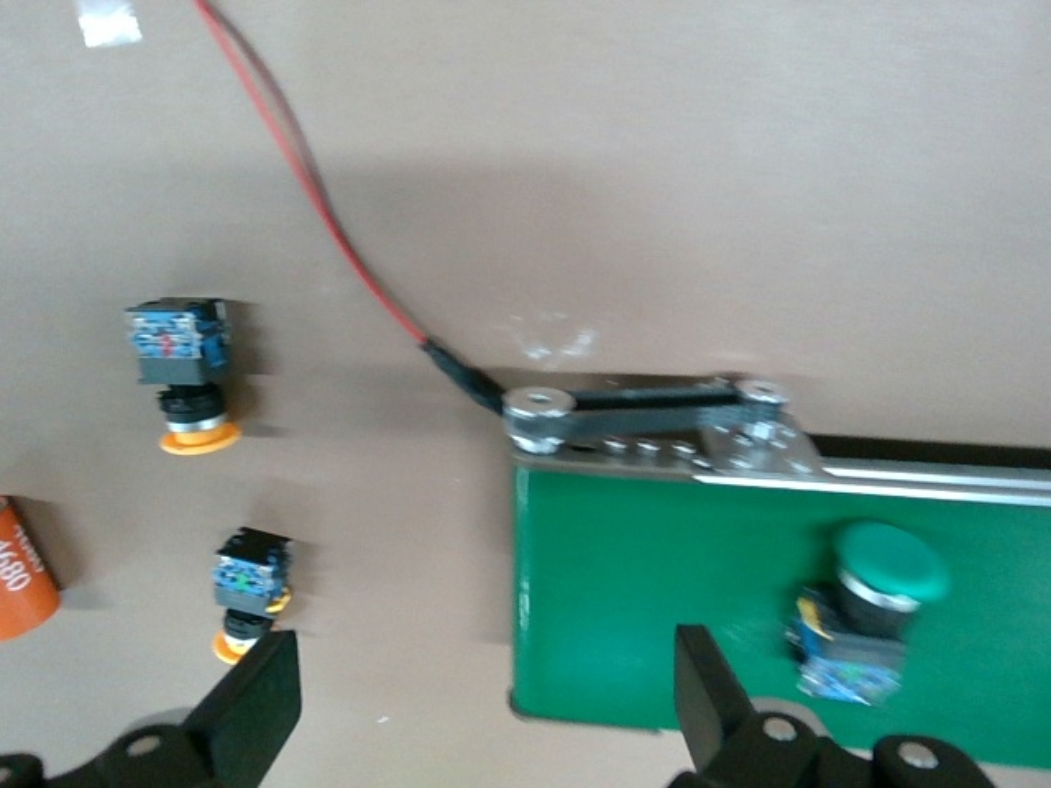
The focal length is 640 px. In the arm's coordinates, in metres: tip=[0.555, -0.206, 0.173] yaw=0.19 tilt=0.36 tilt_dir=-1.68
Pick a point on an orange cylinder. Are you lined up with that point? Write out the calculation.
Orange cylinder: at (27, 586)
Going straight down, the gripper lands at: (535, 434)
Error right in the image ≈ -0.320 m
Error up in the image ≈ -0.137 m
Image right, in the arm's axes = (cos(yaw), sin(yaw)) = (cos(0.19), sin(0.19)) = (0.982, 0.189)
Image up, in the arm's axes = (-sin(yaw), cos(yaw)) = (-0.189, 0.982)
Move = error right × image right + error up × image up = -0.320 × (0.982, 0.189) + (-0.137) × (-0.189, 0.982) = (-0.288, -0.195) m
Goal = tip + move = (0.555, -0.206) + (-0.288, -0.195) = (0.267, -0.401) m
Distance to move = √((-0.288)² + (-0.195)²) = 0.348 m
Lined up (within 0.02 m)? 0.348 ≥ 0.02, so no
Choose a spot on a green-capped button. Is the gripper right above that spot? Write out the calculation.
Green-capped button: at (881, 554)
Going straight down, the gripper lands at: (535, 434)
Error right in the image ≈ 0.144 m
Error up in the image ≈ -0.043 m
Image right, in the arm's axes = (cos(yaw), sin(yaw)) = (cos(0.19), sin(0.19)) = (0.982, 0.189)
Image up, in the arm's axes = (-sin(yaw), cos(yaw)) = (-0.189, 0.982)
Move = error right × image right + error up × image up = 0.144 × (0.982, 0.189) + (-0.043) × (-0.189, 0.982) = (0.150, -0.015) m
Goal = tip + move = (0.555, -0.206) + (0.150, -0.015) = (0.705, -0.221) m
Distance to move = √(0.150² + (-0.015)²) = 0.151 m
Lined up (within 0.02 m)? 0.151 ≥ 0.02, so no
